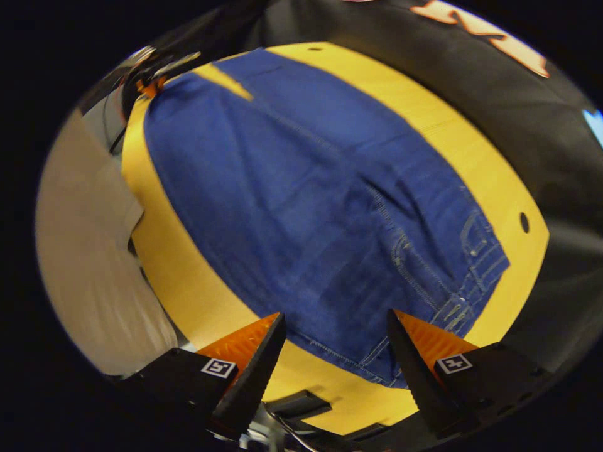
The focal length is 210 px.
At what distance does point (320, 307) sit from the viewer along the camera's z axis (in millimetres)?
187

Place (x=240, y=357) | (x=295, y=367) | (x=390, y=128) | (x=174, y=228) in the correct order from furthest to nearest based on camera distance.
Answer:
(x=390, y=128), (x=174, y=228), (x=295, y=367), (x=240, y=357)

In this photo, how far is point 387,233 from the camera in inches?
8.55

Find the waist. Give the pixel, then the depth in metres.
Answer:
(436, 314), 0.178 metres

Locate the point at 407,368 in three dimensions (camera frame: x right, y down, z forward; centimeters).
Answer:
(5.4, 9.1, 7.4)

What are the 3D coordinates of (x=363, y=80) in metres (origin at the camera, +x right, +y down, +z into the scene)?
(0.132, -0.424, 0.366)

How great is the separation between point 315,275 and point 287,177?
0.436ft

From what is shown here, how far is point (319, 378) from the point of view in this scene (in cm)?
16.2

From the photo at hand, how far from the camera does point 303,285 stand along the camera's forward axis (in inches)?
7.69

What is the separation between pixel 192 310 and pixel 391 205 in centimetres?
27.4

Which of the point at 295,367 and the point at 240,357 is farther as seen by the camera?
the point at 295,367

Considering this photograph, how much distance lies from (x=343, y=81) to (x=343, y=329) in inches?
20.28

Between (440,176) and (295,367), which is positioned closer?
(295,367)

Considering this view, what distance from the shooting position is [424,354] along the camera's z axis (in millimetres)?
69

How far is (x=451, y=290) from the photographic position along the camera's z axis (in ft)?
0.618

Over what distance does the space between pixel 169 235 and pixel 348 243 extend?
0.217 meters

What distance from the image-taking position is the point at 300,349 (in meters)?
0.174

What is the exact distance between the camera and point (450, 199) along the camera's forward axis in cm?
23.9
